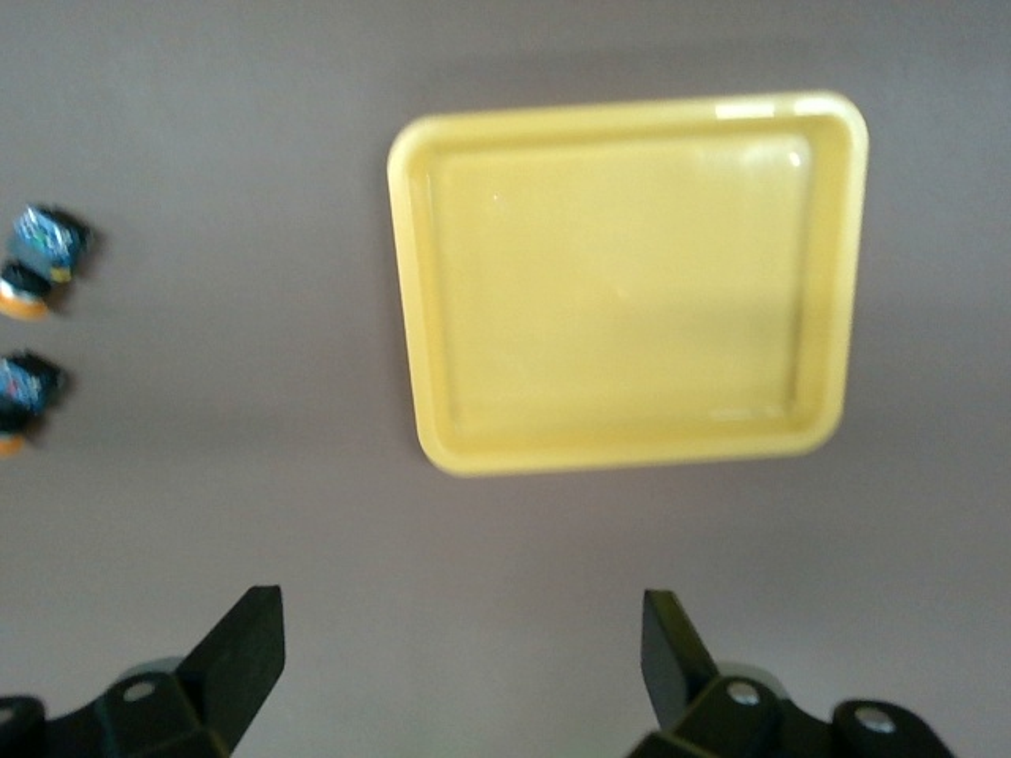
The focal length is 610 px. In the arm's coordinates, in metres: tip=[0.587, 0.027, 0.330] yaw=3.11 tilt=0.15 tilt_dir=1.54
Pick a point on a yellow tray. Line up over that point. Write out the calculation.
Yellow tray: pixel (626, 275)
Going straight down, the gripper lands at: (490, 346)
Error right in the image: about 0.105 m
Error up in the image: about 0.054 m
Image right, in the arm's axes = (cos(yaw), sin(yaw)) = (cos(3.11), sin(3.11)) = (-1.000, 0.032)
Image up, in the arm's axes = (-sin(yaw), cos(yaw)) = (-0.032, -1.000)
Move = error right * image right + error up * image up = 0.105 * (-1.000, 0.032) + 0.054 * (-0.032, -1.000) = (-0.107, -0.051) m
Target = tip + move = (0.587, 0.027) + (-0.107, -0.051) = (0.480, -0.024) m
Length of the move = sqrt((-0.107)^2 + (-0.051)^2) = 0.119 m
Already lined up (within 0.02 m)? 0.119 >= 0.02, so no
